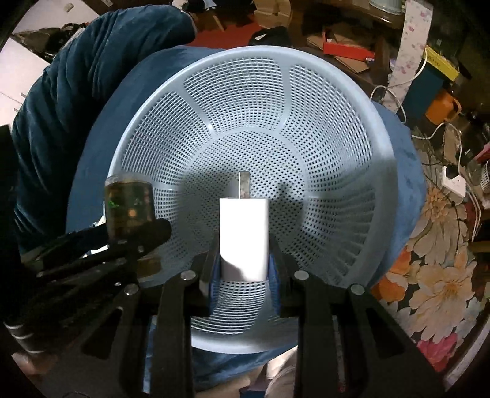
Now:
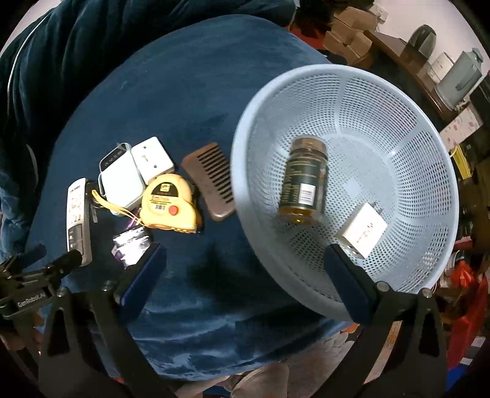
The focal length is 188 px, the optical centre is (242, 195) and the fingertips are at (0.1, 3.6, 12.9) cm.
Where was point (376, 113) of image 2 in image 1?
[237, 90]
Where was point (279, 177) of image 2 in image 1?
[171, 211]
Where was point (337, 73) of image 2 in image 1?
[168, 89]
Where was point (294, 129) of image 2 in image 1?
[171, 161]
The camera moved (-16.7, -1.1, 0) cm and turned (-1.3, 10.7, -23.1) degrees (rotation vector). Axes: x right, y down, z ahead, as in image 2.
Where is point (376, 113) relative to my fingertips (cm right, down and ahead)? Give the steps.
Match in image 1: (237, 90)
Lens distortion: too large to triangulate
Depth by eye: about 18.2 cm
Right of the camera: about 17.6 cm
Down from the camera: about -10.7 cm
From the fingertips = (right, down, depth) - fingertips = (17.6, -10.7, 18.2) - (0.1, 3.6, 12.9) = (17.5, -14.3, 5.3) cm
Is that point where the fingertips would close? no
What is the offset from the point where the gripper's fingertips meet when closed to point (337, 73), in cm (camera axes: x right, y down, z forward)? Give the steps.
Match in image 1: (168, 89)
Lens distortion: too large to triangulate
Depth by eye: about 16.2 cm
Right of the camera: about 11.0 cm
Down from the camera: about -14.1 cm
From the fingertips = (right, down, depth) - fingertips = (11.0, -14.1, 16.2) - (0.1, 3.6, 12.9) = (10.9, -17.7, 3.3) cm
Is that point where the fingertips would close? no
